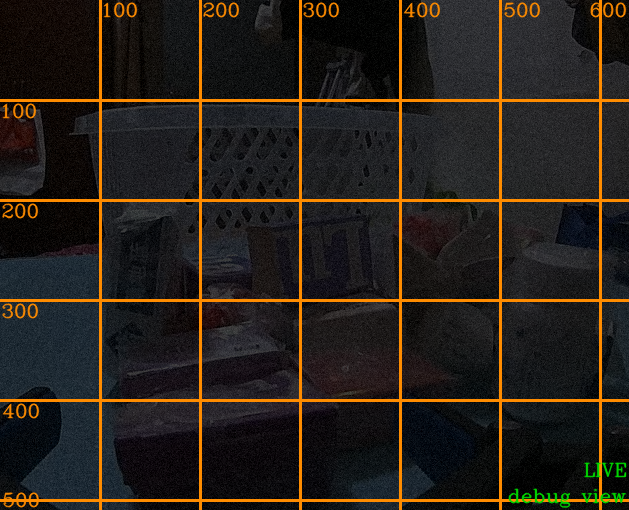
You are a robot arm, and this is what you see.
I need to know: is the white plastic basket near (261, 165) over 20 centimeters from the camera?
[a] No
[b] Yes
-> b
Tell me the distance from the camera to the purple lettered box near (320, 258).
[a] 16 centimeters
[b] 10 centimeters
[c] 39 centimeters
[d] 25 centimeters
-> d
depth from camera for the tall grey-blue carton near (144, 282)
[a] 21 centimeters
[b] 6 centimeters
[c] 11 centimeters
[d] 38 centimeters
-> a
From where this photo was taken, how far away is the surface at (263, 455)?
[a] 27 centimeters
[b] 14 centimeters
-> b
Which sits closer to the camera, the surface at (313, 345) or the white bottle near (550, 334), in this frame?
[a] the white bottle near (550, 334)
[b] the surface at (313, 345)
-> a
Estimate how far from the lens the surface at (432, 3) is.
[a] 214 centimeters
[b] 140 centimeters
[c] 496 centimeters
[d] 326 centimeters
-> b
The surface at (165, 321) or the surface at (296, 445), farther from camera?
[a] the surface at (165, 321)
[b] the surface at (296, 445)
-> a
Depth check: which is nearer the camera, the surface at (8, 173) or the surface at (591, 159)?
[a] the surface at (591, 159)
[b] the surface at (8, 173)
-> a
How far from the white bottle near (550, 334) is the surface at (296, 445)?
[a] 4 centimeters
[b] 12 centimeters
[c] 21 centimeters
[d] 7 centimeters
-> b
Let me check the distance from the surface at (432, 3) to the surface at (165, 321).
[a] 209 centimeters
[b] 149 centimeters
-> b
